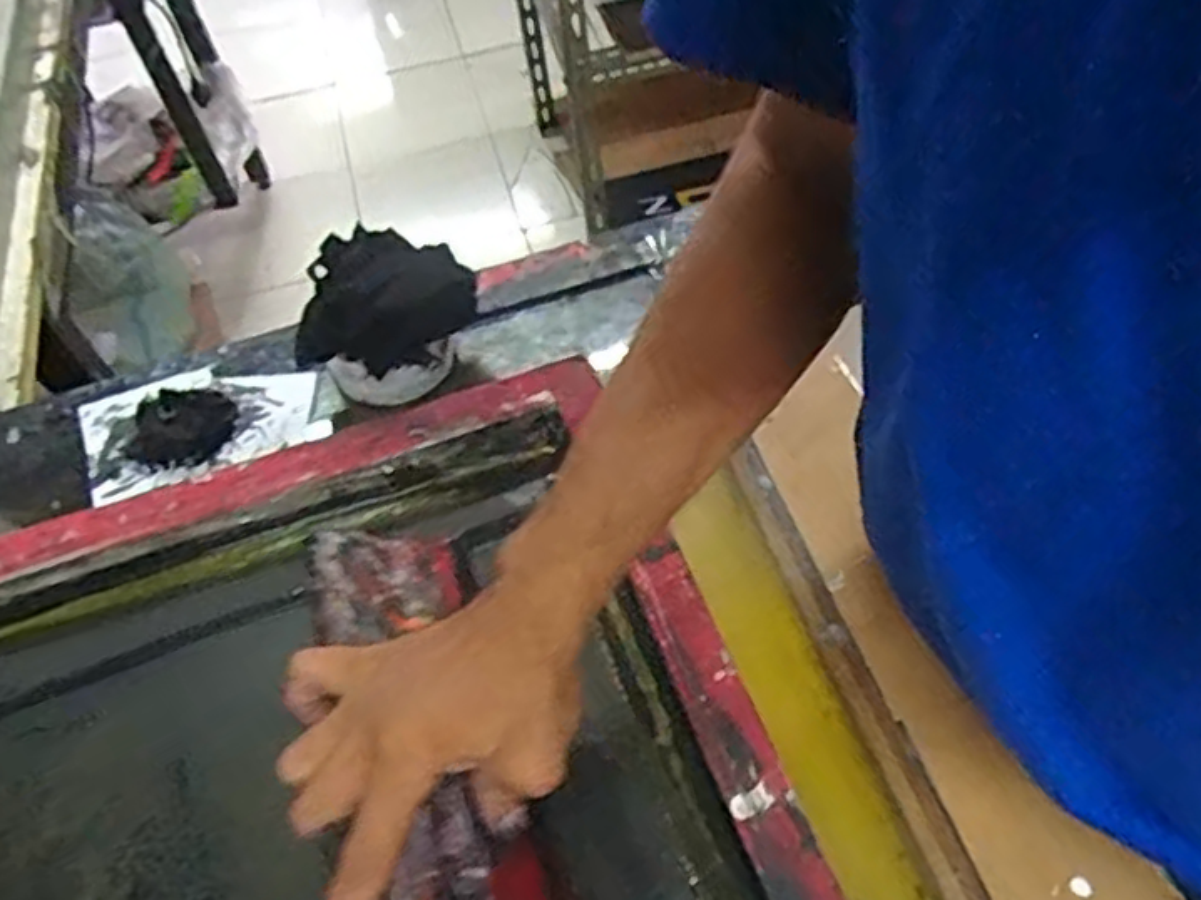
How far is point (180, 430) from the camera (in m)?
0.57
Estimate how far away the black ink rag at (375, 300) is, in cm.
57.7
